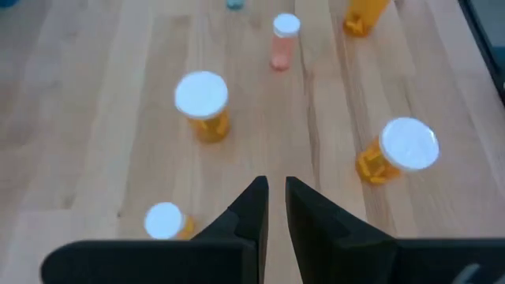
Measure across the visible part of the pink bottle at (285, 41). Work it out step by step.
Real span ≈ 2.4 cm
Edge pixels: (272, 41), (295, 42)
Apparent span = √((295 - 272)² + (42 - 41)²) = 23 px
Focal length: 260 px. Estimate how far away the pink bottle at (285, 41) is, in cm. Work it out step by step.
Depth = focal length × real span / apparent span = 260 × 2.4 / 23 = 27.1 cm
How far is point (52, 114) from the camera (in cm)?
27.7
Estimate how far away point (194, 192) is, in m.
0.25
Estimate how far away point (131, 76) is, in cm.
29.9
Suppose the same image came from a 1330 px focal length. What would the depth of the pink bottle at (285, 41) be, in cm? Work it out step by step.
Depth = focal length × real span / apparent span = 1330 × 2.4 / 23 = 138.8 cm
